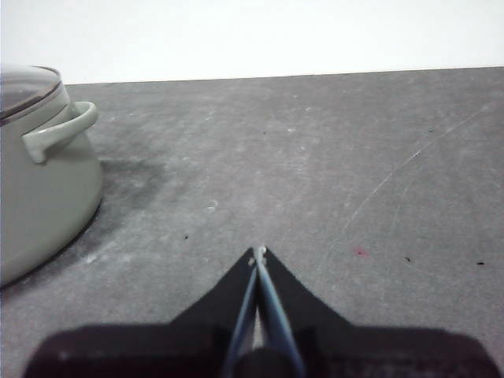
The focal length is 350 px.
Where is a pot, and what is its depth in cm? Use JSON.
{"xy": [39, 198], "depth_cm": 28.6}
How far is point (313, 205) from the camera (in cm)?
36.2
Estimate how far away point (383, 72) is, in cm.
71.0
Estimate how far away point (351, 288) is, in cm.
26.9
